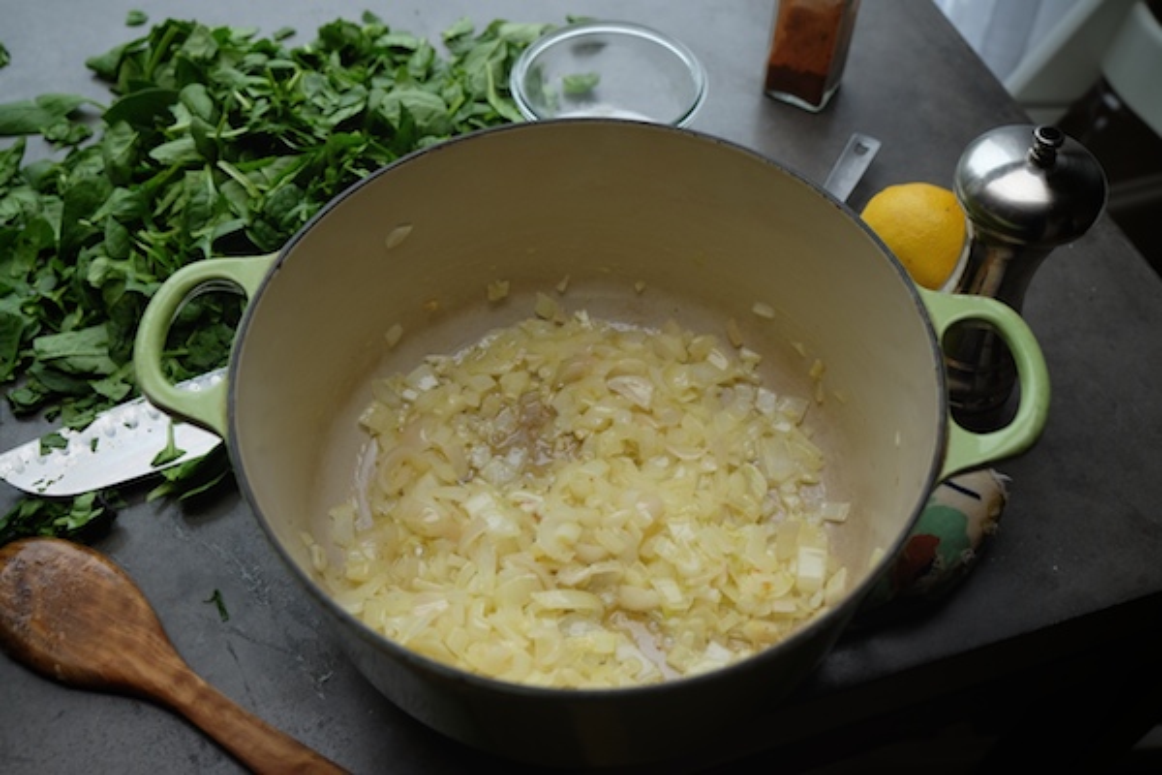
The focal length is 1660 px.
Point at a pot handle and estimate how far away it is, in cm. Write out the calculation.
Location: (1027, 374)
Opposite edges: (982, 297), (1006, 456)
Apparent span = sqrt((1006 - 982)^2 + (456 - 297)^2) = 161 px
True span ≈ 5.9 cm
Depth = focal length * true span / apparent span = 1660 * 5.9 / 161 = 60.8 cm
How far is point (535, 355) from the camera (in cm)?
78.4
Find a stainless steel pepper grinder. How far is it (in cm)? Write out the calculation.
Location: (1013, 245)
Opposite edges: (963, 423), (1044, 128)
Apparent span = sqrt((1044 - 963)^2 + (423 - 128)^2) = 306 px
True span ≈ 12.6 cm
Depth = focal length * true span / apparent span = 1660 * 12.6 / 306 = 68.4 cm
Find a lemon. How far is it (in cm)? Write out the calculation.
Location: (920, 229)
Opposite edges: (887, 186), (951, 274)
Apparent span = sqrt((951 - 887)^2 + (274 - 186)^2) = 109 px
True span ≈ 5.0 cm
Depth = focal length * true span / apparent span = 1660 * 5.0 / 109 = 76.1 cm
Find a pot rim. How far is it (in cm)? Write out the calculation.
Location: (593, 694)
Opposite edges: (227, 415), (936, 462)
Apparent span = sqrt((936 - 227)^2 + (462 - 415)^2) = 711 px
True span ≈ 24.6 cm
Depth = focal length * true span / apparent span = 1660 * 24.6 / 711 = 57.4 cm
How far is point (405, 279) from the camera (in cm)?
76.4
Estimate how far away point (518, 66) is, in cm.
88.7
